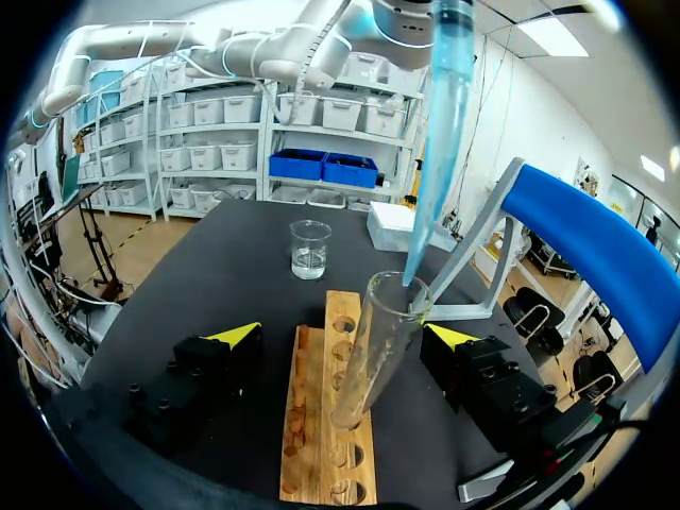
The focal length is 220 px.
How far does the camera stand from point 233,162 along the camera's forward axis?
162.4 cm

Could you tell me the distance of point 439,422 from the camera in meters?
0.183

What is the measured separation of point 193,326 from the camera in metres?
0.244

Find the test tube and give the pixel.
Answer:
(371, 356)

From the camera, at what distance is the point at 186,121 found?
4.541ft

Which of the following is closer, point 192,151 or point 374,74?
point 374,74

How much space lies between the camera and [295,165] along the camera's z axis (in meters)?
1.582

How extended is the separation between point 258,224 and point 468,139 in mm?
2434

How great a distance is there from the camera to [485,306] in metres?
0.338

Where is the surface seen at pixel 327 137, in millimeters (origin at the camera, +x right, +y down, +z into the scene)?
(-166, -1087, 2007)

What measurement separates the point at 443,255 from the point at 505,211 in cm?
29.7

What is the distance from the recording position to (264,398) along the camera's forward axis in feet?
0.628

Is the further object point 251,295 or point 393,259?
point 393,259

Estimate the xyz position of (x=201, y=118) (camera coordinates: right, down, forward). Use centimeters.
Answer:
(-125.0, -113.3, 141.2)

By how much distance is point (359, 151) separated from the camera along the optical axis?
2.092 meters

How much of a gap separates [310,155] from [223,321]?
6.629 feet

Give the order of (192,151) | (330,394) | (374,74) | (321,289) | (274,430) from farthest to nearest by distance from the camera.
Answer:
1. (192,151)
2. (374,74)
3. (321,289)
4. (274,430)
5. (330,394)

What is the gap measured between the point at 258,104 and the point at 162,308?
1.819 metres
